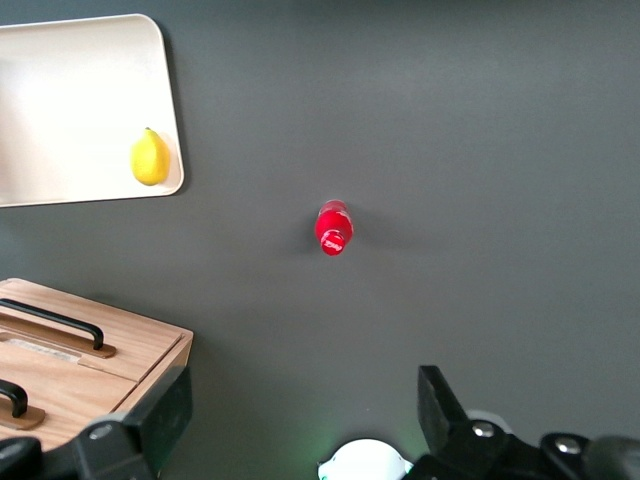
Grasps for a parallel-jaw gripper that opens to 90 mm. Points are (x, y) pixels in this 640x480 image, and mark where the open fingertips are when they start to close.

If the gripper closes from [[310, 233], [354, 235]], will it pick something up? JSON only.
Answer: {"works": true}

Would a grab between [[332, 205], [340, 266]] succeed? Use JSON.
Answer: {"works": true}

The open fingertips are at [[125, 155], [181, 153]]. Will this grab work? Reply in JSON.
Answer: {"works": true}

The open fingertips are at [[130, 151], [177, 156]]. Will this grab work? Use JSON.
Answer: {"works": true}

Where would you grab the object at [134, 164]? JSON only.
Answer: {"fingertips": [[138, 133], [171, 184]]}

